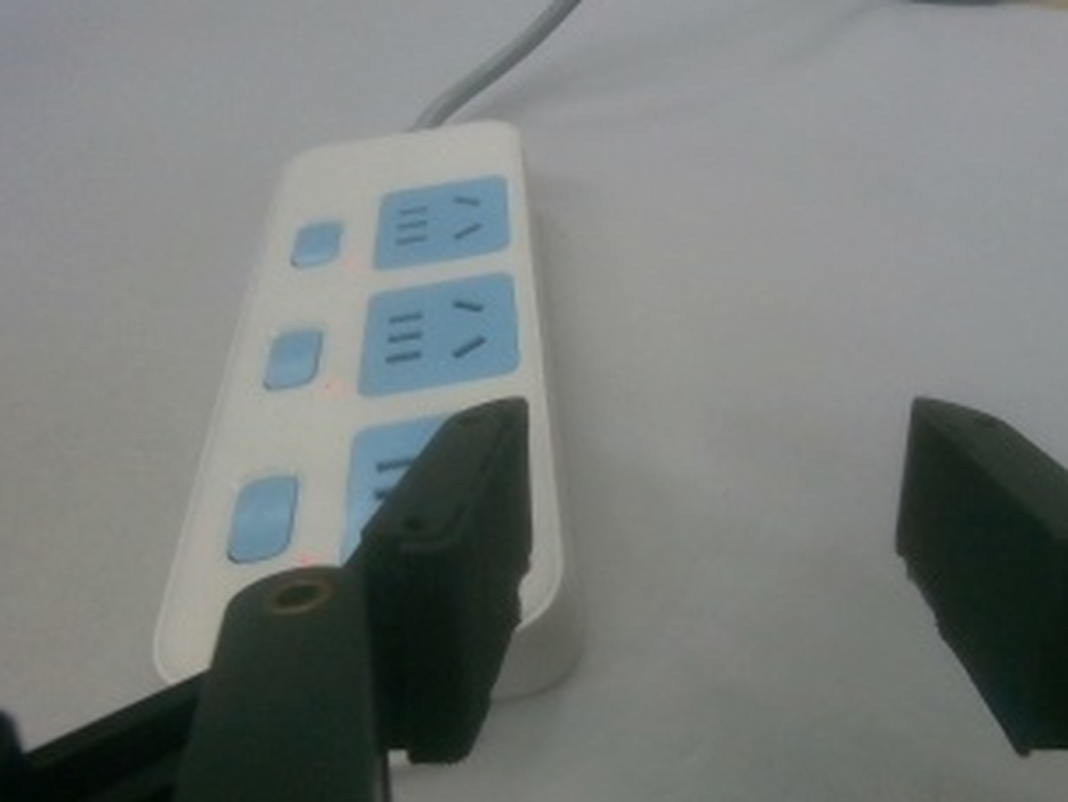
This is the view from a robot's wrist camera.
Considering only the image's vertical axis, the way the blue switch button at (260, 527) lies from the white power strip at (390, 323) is down.
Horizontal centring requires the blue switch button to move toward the right.
